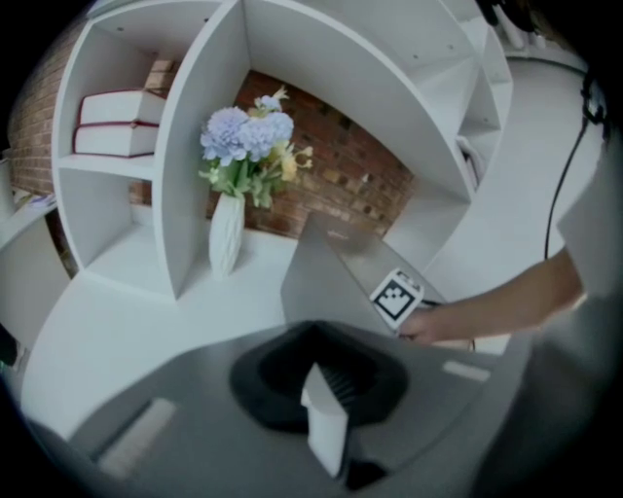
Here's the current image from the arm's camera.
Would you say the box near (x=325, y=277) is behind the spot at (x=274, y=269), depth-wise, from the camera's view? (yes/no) no
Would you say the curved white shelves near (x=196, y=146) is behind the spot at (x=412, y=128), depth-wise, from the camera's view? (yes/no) no
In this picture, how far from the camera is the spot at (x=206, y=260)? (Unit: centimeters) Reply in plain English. In this image, the depth of the spot at (x=206, y=260) is roughly 35.7 centimeters.
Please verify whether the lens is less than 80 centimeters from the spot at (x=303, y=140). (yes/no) yes
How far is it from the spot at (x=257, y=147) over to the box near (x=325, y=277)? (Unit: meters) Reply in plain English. The direct distance between the spot at (x=257, y=147) and the box near (x=325, y=277) works out to 0.189 meters.
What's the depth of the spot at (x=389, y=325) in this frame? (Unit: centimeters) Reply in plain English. Along the camera's viewing axis, the spot at (x=389, y=325) is 20.0 centimeters out.
